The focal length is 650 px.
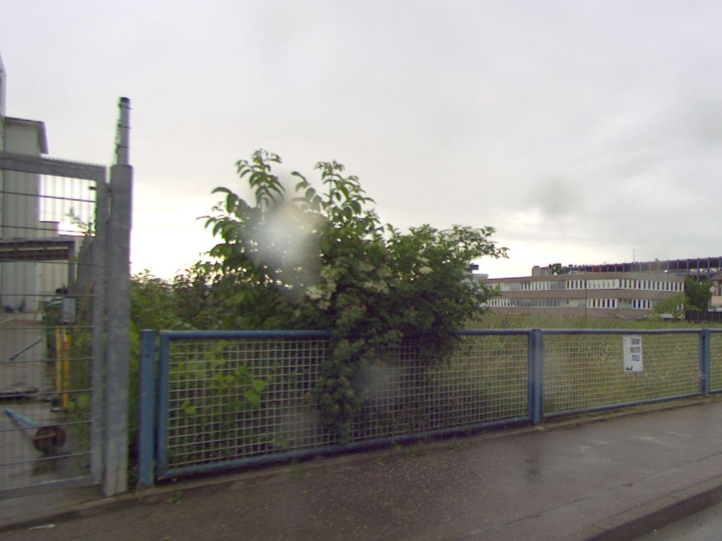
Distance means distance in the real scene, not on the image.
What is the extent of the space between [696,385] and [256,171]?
7.73 m

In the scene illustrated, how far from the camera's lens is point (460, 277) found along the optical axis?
619cm

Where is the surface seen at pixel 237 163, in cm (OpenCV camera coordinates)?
(-103, -87, 577)

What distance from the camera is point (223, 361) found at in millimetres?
5774

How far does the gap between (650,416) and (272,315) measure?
5058 millimetres

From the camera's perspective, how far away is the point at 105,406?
4517mm

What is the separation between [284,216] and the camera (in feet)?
18.8

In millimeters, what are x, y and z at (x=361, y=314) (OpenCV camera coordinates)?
(11, 358, 5497)

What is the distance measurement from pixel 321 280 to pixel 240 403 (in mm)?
1231

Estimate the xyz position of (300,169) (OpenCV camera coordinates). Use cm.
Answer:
(-52, -86, 596)

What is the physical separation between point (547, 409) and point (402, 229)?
2.99 meters

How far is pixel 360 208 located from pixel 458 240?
966 millimetres

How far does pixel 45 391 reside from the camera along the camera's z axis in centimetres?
430

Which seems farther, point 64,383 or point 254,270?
point 254,270

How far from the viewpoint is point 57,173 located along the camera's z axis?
441 cm

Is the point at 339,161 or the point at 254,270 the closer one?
the point at 339,161

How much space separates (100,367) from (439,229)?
3.72m

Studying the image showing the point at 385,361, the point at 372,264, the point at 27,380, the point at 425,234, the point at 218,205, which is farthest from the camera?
the point at 425,234

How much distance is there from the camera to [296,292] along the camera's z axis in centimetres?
545

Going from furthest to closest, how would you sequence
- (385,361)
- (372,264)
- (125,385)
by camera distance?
(372,264)
(385,361)
(125,385)

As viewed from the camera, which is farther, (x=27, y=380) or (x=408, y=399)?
(x=408, y=399)

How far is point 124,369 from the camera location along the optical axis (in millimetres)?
4989

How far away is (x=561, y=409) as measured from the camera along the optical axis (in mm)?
7615
